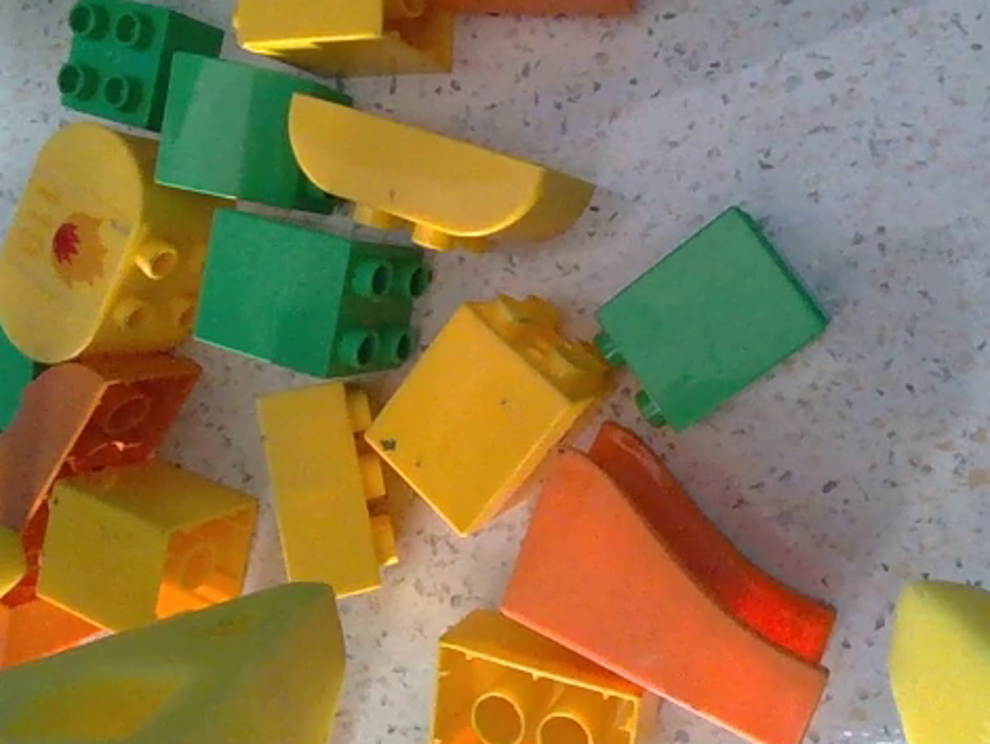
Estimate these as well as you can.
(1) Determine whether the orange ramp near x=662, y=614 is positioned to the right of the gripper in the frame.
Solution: Yep
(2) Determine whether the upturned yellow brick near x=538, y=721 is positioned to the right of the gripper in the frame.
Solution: Nope
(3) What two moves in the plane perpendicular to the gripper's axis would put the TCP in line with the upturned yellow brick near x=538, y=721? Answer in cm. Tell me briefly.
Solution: Shift 1.5 cm to the left and 8.6 cm down.
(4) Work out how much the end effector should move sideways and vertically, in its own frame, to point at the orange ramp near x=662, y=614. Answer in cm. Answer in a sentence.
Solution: It's 1.0 cm to the right and 4.9 cm down in the gripper's frame.
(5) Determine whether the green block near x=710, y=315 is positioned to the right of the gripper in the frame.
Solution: Yep
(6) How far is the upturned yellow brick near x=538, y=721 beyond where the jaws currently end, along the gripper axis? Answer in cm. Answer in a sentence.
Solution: The gripper's remaining advance to be level with the upturned yellow brick near x=538, y=721 is 5.3 cm.
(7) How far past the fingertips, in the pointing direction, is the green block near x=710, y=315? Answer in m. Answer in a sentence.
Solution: Moving straight along its axis, the tool tip reaches the level of the green block near x=710, y=315 after 0.084 m.
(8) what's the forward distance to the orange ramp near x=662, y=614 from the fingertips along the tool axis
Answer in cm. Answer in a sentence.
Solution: The forward offset of the orange ramp near x=662, y=614 from the gripper's fingertips along the tool axis is 4.8 cm.
